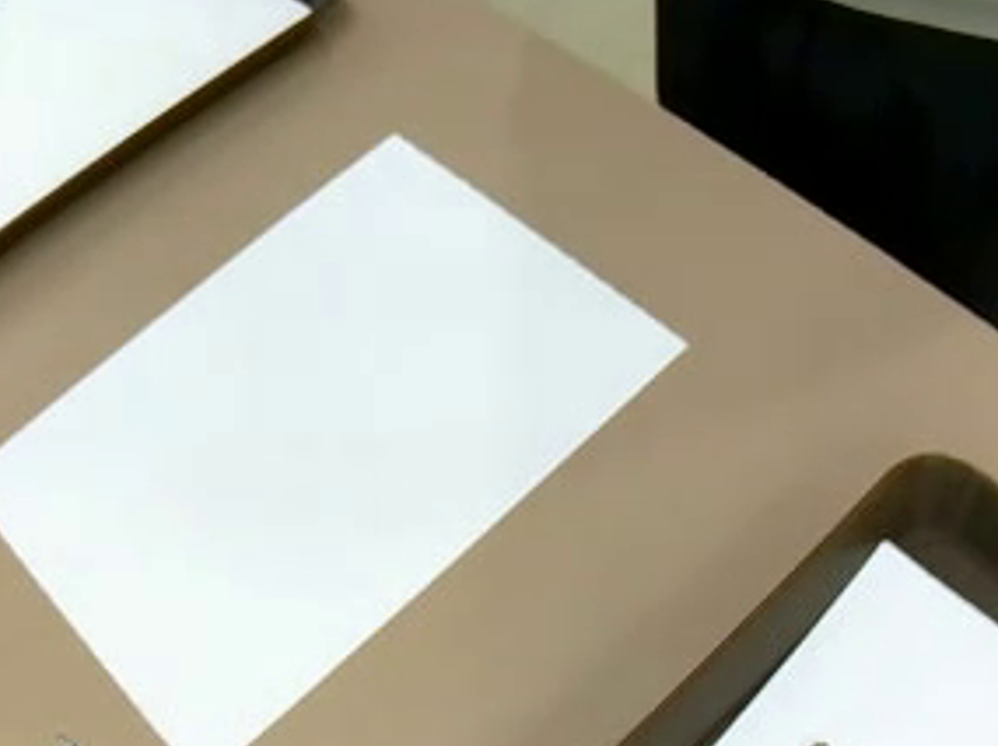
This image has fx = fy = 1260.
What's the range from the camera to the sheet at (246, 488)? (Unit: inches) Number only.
23

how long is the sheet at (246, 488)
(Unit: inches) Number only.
12

